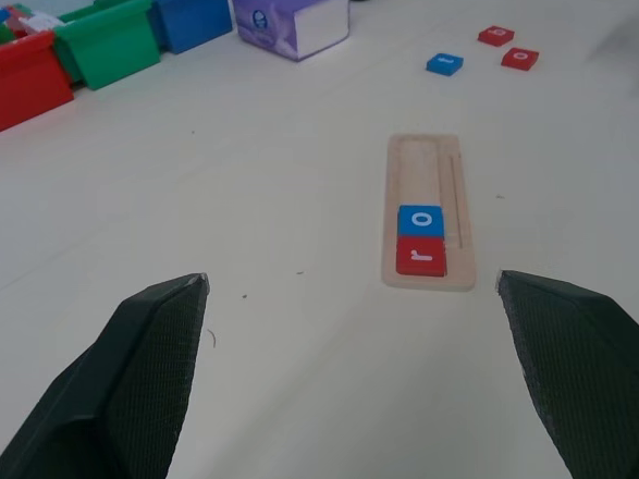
From point column 537, row 45, how far is point column 442, row 238, in mm? Tell me briefly.
Straight line: 371 mm.
Which is further off, point column 560, row 371 or point column 437, row 95? Answer in a sentence.
Point column 437, row 95 is more distant.
Point column 172, row 309 is how far from the camera, in mm? Tell me briefly.
81 mm or so.
From the camera, how far is point column 496, row 53, in mm? Answer in a sentence.
That's 529 mm.
Depth to point column 317, row 56, please. I need it in mm. Tell me briefly.
About 582 mm.
